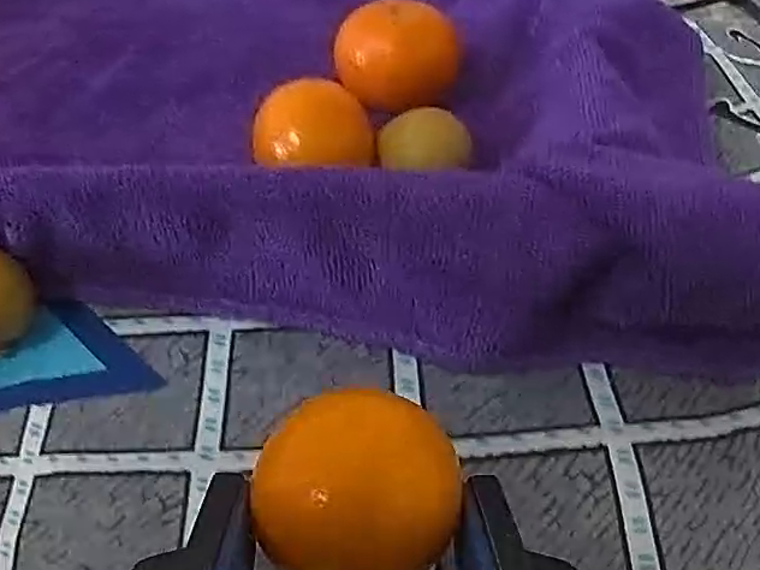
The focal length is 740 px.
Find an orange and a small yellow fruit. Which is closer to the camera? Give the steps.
Orange: pixel (356, 485), depth ≈ 10.4 cm
Small yellow fruit: pixel (416, 142), depth ≈ 18.2 cm
Compare the depths: 10.4 < 18.2
Closer: orange
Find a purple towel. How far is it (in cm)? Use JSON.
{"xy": [102, 55], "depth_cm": 26.4}
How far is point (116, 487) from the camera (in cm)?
14.6
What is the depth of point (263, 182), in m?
0.155
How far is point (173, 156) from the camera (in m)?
0.215
